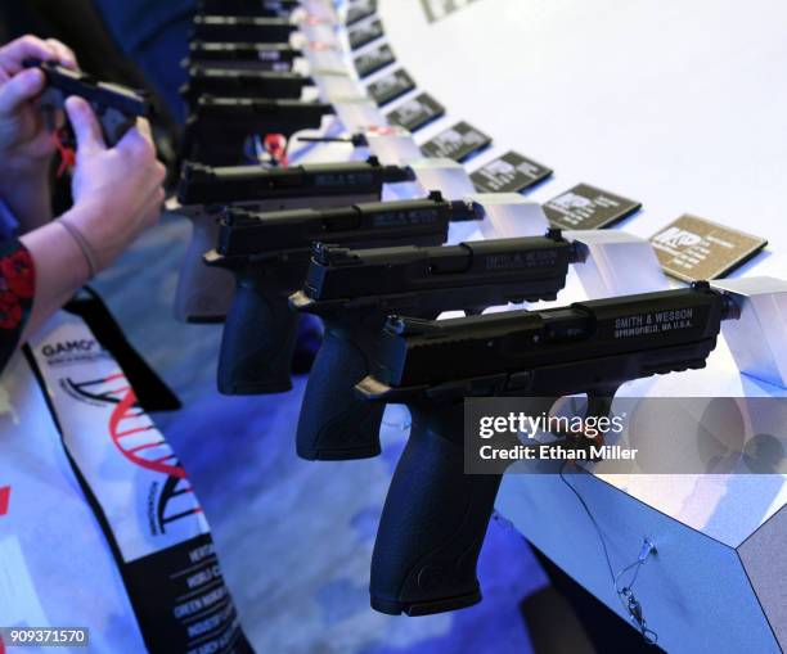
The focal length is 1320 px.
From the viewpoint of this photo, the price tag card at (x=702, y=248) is 83.8 centimeters away.
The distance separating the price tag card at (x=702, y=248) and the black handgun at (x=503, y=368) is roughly 22.6 centimeters.
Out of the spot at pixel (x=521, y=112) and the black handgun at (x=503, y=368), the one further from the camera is the spot at pixel (x=521, y=112).
